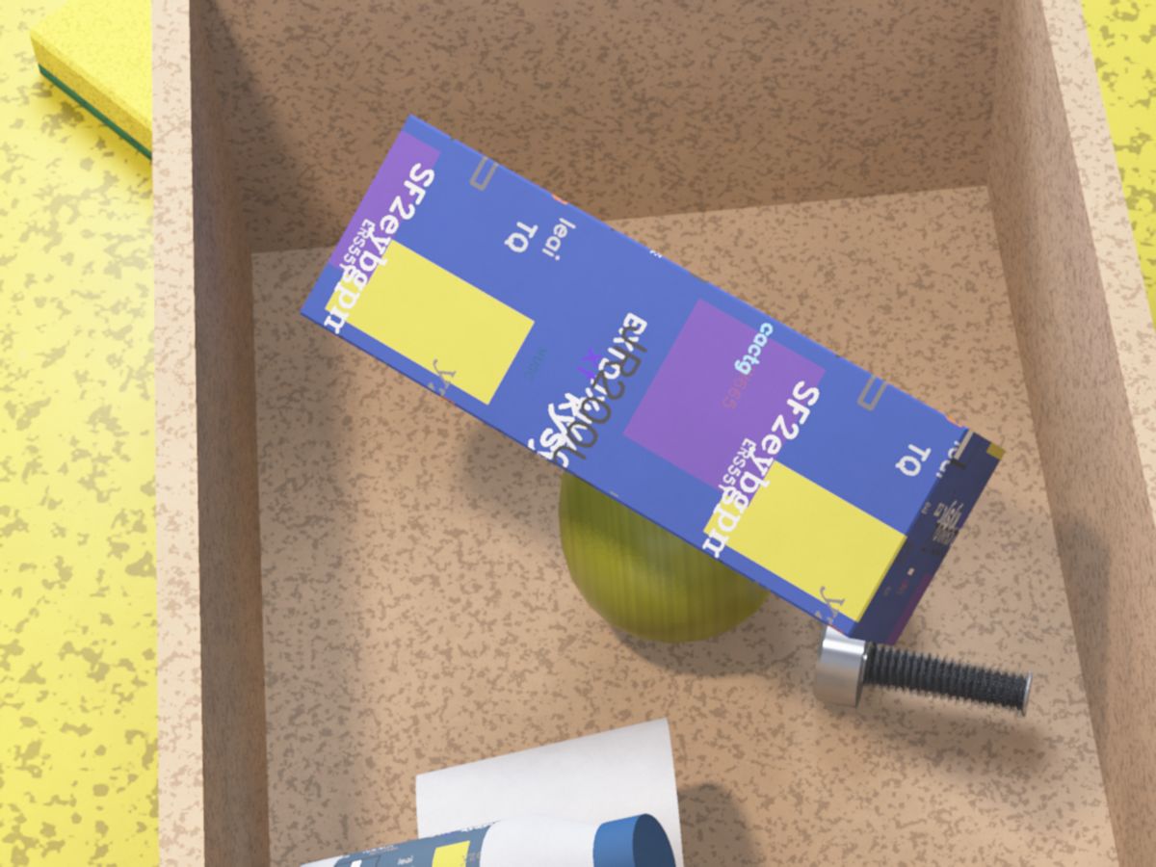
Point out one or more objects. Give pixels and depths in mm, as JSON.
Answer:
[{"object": "box", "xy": [652, 385], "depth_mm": 1006}]

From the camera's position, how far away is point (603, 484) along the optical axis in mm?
1008

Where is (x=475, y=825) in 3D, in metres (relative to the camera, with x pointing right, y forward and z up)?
(-0.032, 1.033, -0.121)

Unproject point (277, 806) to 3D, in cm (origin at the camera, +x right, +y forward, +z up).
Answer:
(-10.0, 111.2, -12.4)

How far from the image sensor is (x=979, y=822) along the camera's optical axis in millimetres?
1097

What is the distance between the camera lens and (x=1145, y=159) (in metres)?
1.257

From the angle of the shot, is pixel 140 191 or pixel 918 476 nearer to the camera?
pixel 918 476

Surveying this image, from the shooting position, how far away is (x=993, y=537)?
3.806 feet

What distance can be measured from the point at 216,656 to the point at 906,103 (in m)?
0.362

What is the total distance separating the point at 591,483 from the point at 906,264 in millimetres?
262

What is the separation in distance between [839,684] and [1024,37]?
22.6 cm

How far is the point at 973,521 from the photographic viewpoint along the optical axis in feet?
3.819

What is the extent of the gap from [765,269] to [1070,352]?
0.575 feet

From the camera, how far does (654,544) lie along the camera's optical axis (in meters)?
1.080

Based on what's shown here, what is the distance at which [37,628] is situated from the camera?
116.1 centimetres

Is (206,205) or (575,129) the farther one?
(575,129)

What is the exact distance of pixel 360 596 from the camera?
3.800ft

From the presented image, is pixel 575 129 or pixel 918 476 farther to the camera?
pixel 575 129
